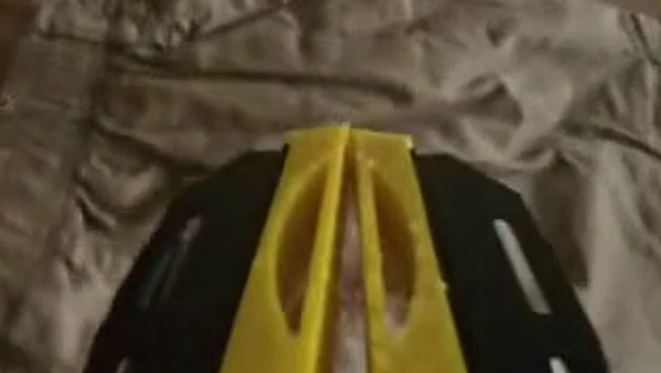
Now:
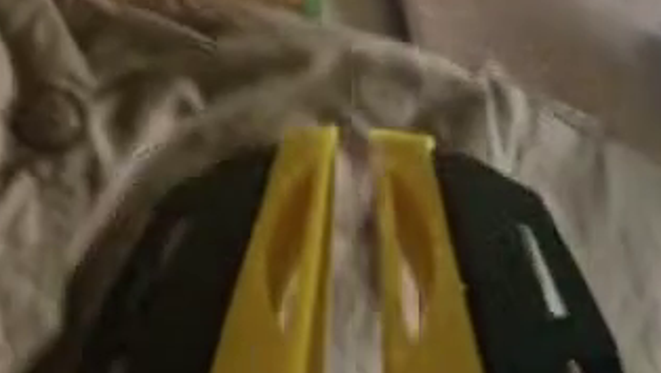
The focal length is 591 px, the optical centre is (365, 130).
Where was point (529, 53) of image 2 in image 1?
out of view
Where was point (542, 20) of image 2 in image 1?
out of view
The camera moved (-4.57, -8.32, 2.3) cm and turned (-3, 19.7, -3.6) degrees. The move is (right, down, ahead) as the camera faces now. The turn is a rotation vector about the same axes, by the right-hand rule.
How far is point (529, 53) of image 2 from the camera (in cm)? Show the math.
Match in image 1: out of view, so can't triangulate
Estimated depth ≈ 58.4 cm
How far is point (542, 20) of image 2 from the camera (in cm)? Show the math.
Match in image 1: out of view, so can't triangulate
Estimated depth ≈ 65.1 cm
